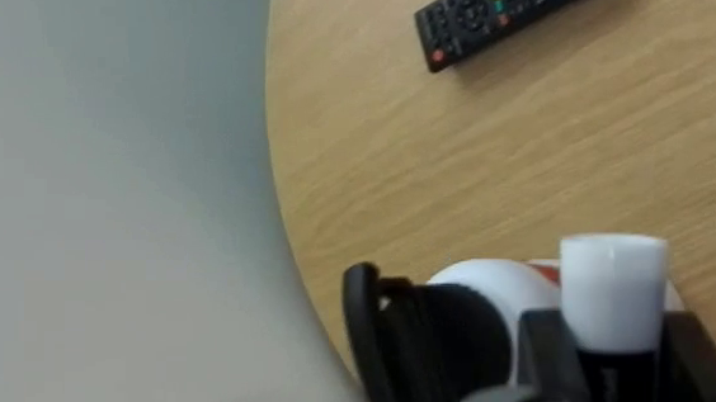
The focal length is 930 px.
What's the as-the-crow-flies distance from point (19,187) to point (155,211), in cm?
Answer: That's roughly 11.4 centimeters.
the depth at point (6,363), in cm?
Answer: The depth is 57.4 centimeters.
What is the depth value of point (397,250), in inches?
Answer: I'd estimate 29.5 inches.
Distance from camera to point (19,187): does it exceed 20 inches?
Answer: Yes.
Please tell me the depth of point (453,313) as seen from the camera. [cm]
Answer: 43.2 centimeters from the camera.
